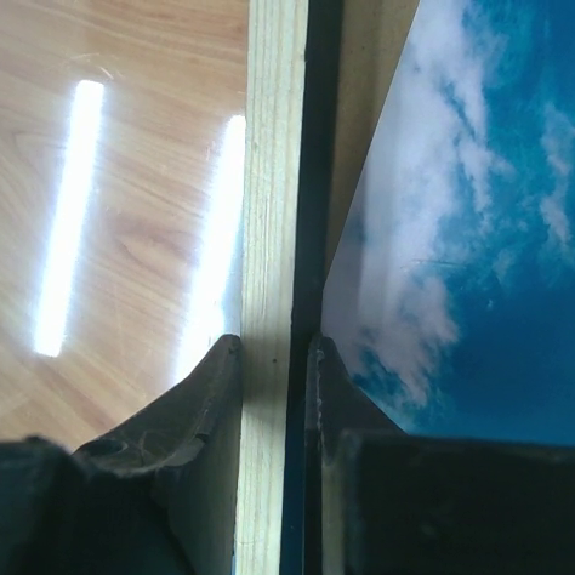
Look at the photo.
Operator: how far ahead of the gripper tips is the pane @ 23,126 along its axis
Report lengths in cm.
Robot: Approximately 12.3 cm
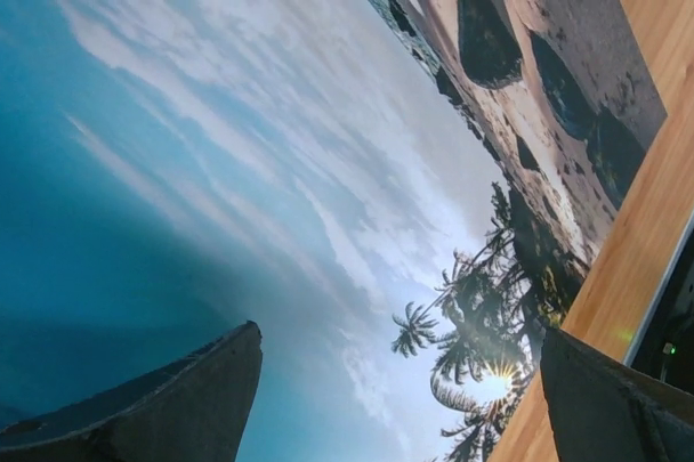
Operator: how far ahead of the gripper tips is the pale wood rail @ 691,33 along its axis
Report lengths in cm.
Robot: Approximately 22.0 cm
